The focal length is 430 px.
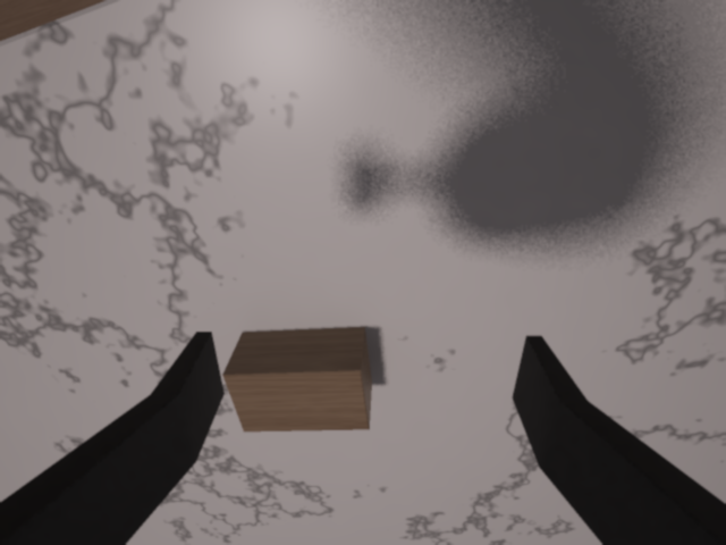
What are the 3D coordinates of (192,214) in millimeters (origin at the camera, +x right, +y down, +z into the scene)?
(-90, -31, 227)

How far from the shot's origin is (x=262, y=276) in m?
0.245

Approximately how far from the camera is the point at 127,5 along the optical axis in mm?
178

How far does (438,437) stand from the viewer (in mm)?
308

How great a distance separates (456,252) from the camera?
0.753ft

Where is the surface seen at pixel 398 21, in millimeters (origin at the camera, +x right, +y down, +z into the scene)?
(14, -102, 175)

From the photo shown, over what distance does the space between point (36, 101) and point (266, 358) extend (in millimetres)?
166

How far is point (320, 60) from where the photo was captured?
0.607 feet

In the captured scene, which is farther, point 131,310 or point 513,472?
point 513,472

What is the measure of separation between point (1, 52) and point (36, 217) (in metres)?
0.081

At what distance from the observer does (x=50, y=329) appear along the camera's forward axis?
276 millimetres

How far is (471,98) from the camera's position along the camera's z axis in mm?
189

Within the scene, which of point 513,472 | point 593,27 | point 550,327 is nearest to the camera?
point 593,27

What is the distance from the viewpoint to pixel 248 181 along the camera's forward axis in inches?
8.48

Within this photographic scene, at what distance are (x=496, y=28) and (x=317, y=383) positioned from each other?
0.611ft

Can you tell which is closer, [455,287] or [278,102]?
[278,102]

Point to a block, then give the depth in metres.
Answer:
[301, 379], 0.233 metres

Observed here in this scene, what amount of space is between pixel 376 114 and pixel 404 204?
4.6cm
